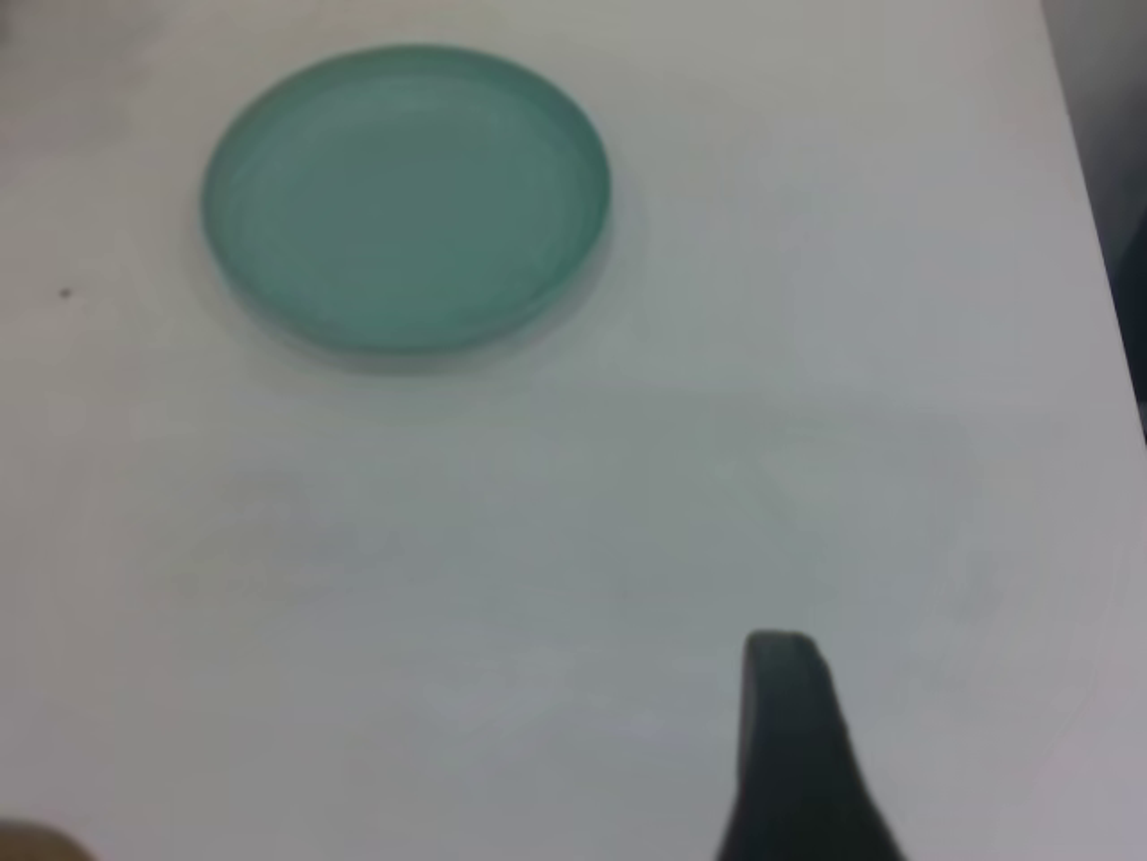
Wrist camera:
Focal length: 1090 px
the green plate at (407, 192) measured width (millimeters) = 202
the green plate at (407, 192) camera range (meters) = 0.560
